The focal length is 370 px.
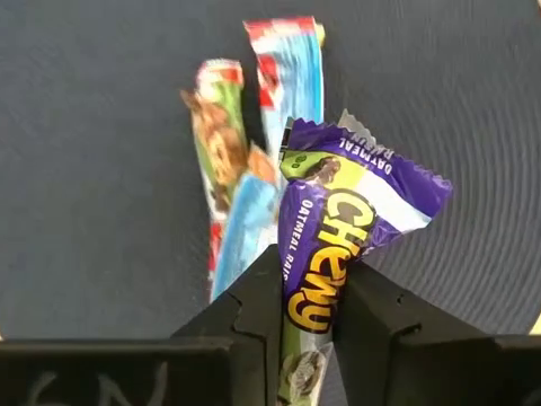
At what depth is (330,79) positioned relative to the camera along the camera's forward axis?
0.206 m

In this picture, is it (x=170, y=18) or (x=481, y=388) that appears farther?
(x=170, y=18)

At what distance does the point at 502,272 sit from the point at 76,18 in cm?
29.3

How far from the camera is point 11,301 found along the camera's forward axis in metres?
0.250

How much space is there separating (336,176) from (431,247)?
0.524 feet

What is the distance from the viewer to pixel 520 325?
22.6cm

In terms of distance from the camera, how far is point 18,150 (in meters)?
0.228

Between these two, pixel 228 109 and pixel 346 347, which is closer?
pixel 346 347

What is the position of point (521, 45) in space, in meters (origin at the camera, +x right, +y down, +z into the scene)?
(0.136, -0.085, 0.194)

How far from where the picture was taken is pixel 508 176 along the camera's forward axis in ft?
0.684

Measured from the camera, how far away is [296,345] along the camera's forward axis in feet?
0.287

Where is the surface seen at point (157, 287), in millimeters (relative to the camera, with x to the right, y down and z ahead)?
(-74, 54, 240)

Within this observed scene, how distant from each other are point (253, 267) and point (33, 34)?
0.216 metres

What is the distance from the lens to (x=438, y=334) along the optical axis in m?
0.058

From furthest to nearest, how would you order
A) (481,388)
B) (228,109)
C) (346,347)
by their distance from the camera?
1. (228,109)
2. (346,347)
3. (481,388)

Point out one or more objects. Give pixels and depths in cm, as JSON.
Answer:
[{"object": "purple bar", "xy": [334, 236], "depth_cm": 8.5}]

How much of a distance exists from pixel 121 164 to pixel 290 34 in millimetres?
125

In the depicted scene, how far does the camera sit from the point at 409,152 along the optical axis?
0.689 ft
